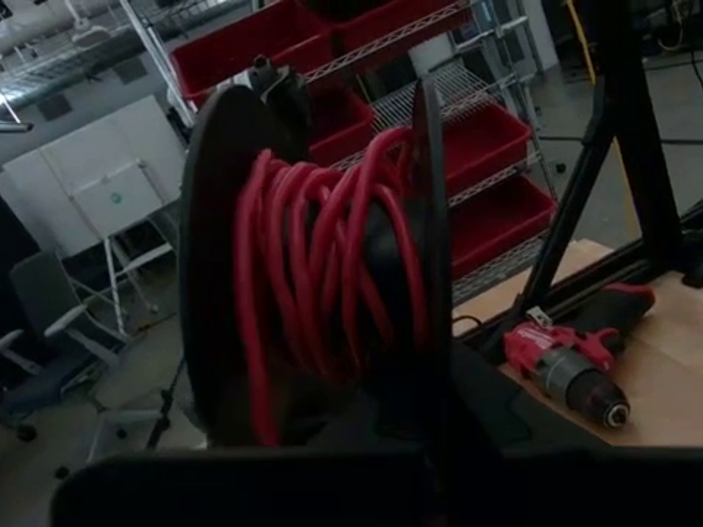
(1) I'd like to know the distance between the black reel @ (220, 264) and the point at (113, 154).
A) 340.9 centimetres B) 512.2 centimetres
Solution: B
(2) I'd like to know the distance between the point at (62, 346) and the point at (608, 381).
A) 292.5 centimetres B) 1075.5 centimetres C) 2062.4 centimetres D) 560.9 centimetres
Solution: A
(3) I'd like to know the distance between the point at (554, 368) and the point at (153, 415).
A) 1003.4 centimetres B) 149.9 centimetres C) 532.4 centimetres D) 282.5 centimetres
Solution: D
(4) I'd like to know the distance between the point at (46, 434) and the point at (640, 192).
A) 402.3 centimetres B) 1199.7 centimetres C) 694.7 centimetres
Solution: A
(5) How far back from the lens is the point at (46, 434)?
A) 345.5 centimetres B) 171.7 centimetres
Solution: A
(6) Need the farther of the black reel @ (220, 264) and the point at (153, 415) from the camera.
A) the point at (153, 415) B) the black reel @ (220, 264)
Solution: A
